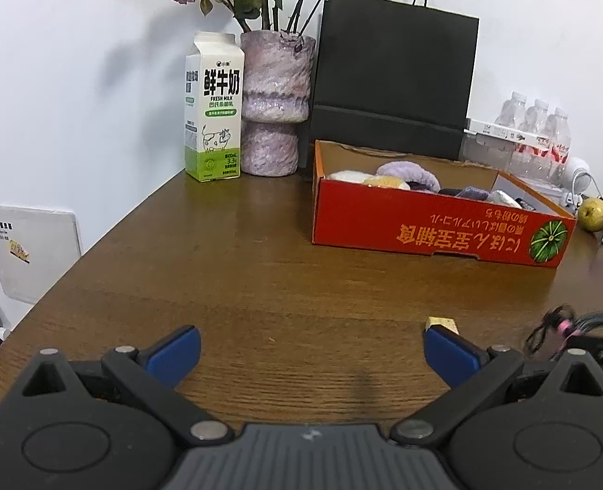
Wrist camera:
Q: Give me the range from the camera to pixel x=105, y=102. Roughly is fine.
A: 63 centimetres
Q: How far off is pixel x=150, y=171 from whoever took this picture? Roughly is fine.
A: 70 centimetres
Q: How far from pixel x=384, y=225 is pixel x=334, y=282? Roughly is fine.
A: 9 centimetres
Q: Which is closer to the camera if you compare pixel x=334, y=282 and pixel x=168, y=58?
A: Pixel x=334, y=282
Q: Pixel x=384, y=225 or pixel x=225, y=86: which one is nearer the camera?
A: Pixel x=384, y=225
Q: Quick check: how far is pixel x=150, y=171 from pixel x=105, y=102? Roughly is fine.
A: 19 centimetres
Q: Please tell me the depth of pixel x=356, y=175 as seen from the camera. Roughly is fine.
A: 44 centimetres
